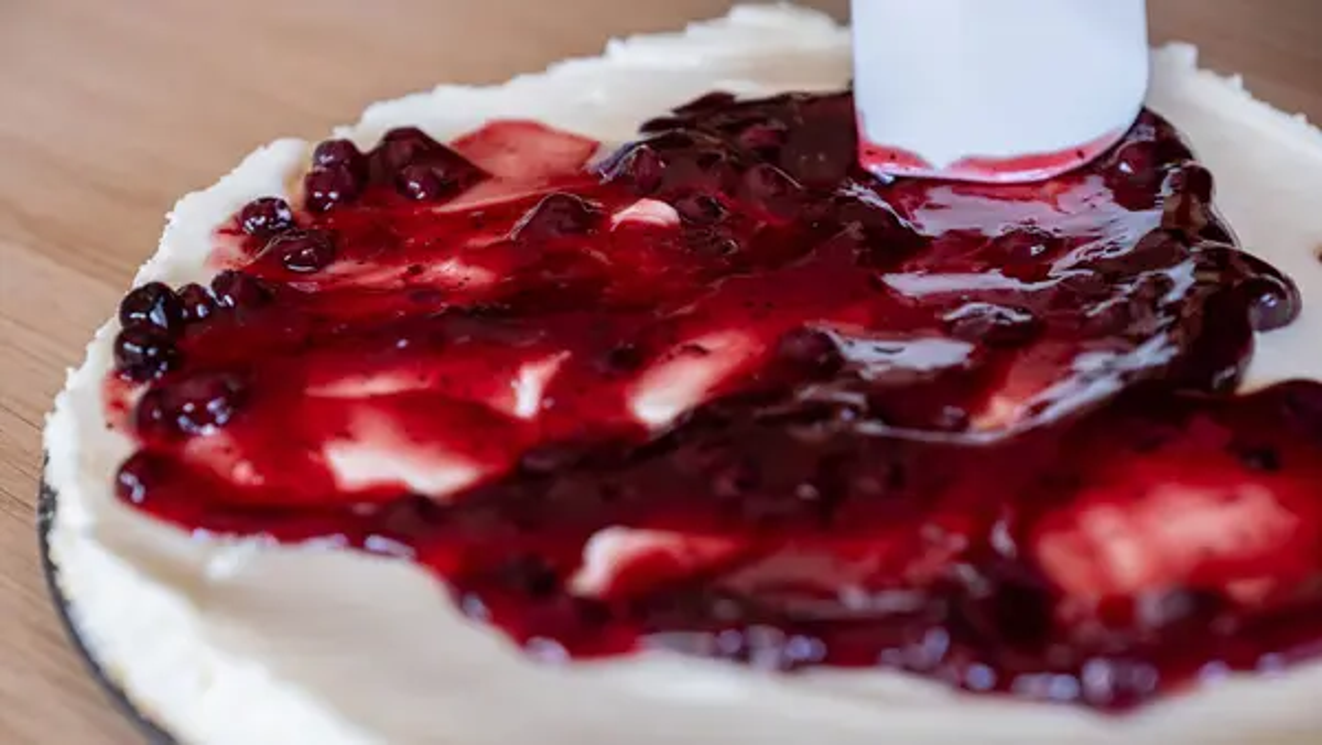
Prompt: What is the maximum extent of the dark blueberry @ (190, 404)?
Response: 0.015 m

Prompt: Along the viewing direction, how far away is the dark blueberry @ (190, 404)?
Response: 0.325 m

